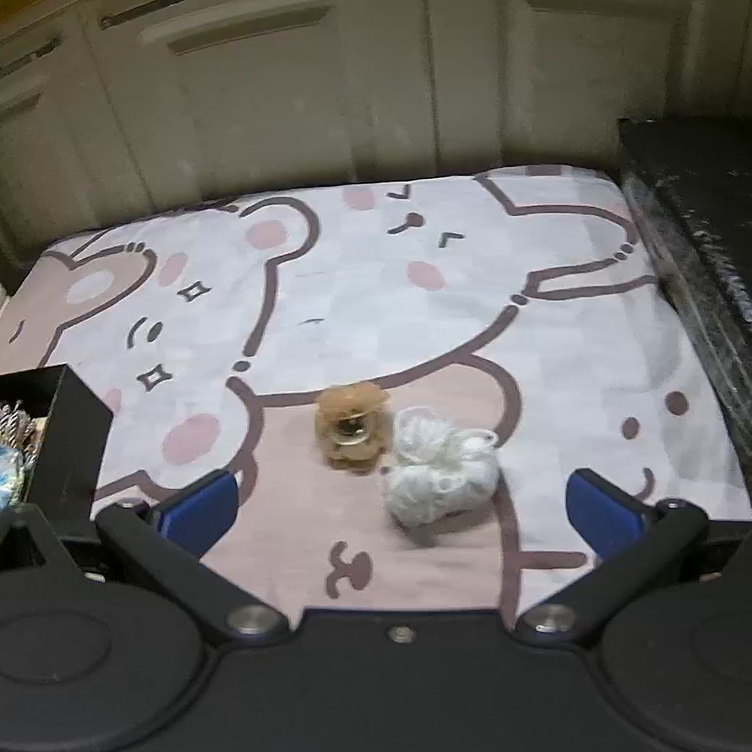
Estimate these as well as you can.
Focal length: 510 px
Euclidean distance the white yarn ball located at column 446, row 470 to the box located at column 60, row 486 = 10.5 inches
the white yarn ball located at column 446, row 470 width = 2.4 inches
the brown plush located at column 352, row 415 distance from viewpoint = 12.4 inches
